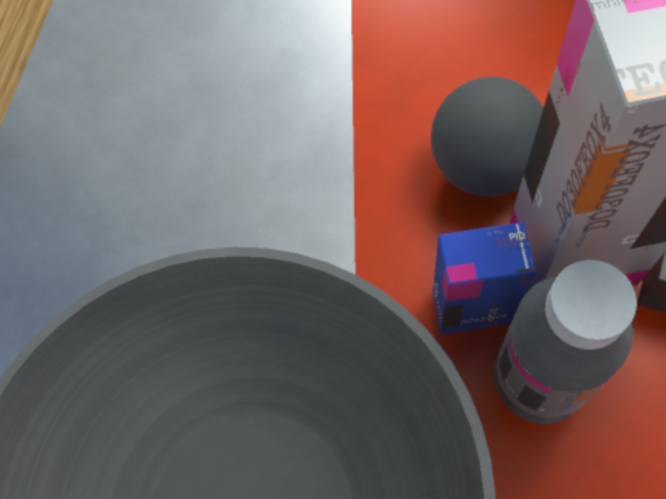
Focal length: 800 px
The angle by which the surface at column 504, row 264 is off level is 0 degrees.
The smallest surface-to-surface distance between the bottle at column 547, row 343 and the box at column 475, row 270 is 0.6 centimetres.
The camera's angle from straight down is 23 degrees.
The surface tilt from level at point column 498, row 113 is 9 degrees.
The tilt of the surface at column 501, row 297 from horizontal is 90 degrees.
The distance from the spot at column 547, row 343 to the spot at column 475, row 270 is 5.0 centimetres.
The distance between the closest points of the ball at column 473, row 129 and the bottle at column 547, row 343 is 6.6 centimetres.
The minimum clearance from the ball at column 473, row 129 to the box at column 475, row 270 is 3.7 centimetres.
